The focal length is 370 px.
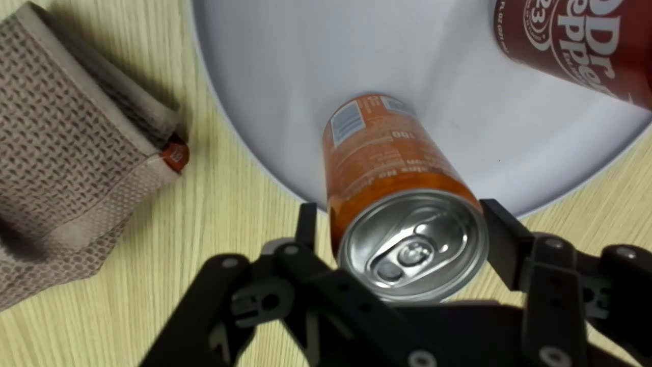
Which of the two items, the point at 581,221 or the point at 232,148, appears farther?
the point at 581,221

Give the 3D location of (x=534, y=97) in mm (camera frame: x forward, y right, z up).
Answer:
(216, 119, 47)

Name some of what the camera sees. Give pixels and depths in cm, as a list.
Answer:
- red can (585, 43): 13.2 cm
- towel (66, 148): 17.7 cm
- plate (306, 55): 19.5 cm

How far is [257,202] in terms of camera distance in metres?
0.240

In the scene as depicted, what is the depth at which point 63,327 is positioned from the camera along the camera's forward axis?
281mm

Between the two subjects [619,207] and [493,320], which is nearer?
[493,320]

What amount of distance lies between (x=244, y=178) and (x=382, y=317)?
0.169 metres

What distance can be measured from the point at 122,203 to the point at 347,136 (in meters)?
0.126

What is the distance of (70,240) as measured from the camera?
0.664ft

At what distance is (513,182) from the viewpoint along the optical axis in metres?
0.241

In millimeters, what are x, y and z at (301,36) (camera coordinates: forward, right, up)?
(190, -14, 73)

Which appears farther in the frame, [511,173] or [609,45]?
[511,173]

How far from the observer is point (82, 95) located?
0.565 feet

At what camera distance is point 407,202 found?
128mm

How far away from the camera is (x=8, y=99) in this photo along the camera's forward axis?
6.51 inches

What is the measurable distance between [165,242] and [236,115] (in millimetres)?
111

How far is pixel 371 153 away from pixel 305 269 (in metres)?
0.061

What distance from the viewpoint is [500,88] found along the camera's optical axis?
0.211 metres
